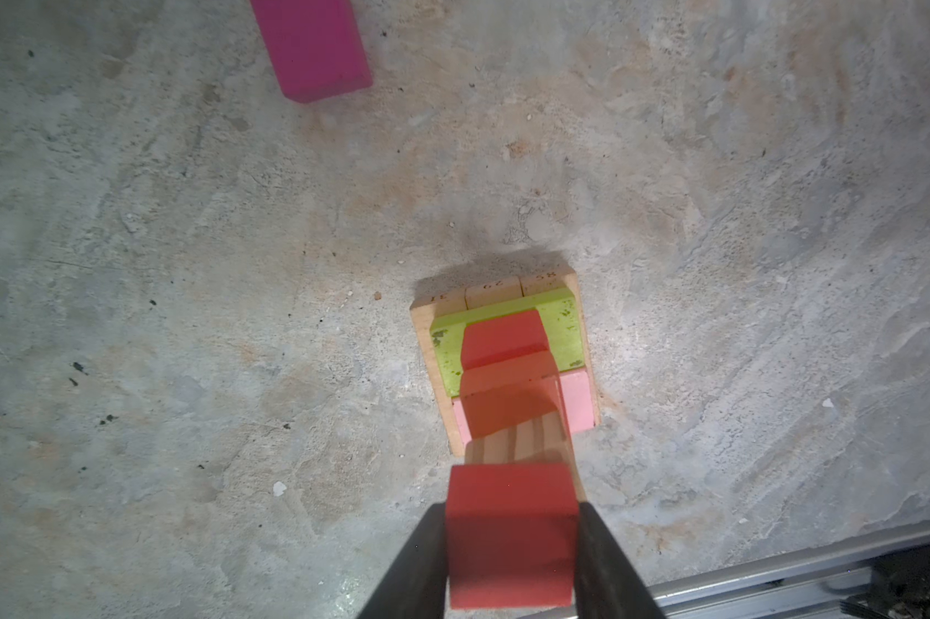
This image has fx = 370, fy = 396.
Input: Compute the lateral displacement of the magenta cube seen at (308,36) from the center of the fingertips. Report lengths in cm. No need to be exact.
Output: Left 7 cm.
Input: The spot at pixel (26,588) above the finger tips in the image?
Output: No.
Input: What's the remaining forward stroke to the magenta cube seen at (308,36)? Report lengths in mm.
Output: 94 mm.
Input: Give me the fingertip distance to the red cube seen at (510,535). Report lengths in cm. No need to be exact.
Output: 1 cm.
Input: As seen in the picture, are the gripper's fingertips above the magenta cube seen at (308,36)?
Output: No.
